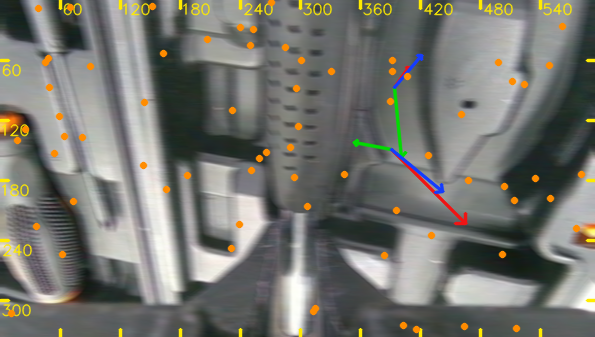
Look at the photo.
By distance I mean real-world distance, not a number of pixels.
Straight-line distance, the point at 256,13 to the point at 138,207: 86 millimeters.
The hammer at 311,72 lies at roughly 92 millimeters from the camera.
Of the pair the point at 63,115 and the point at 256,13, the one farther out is the point at 63,115.
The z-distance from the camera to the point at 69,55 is 140 millimeters.
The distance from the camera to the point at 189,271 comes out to 175 millimeters.
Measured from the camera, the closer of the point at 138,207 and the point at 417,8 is the point at 417,8.
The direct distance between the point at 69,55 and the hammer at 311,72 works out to 93 millimeters.
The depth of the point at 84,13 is 121 millimeters.
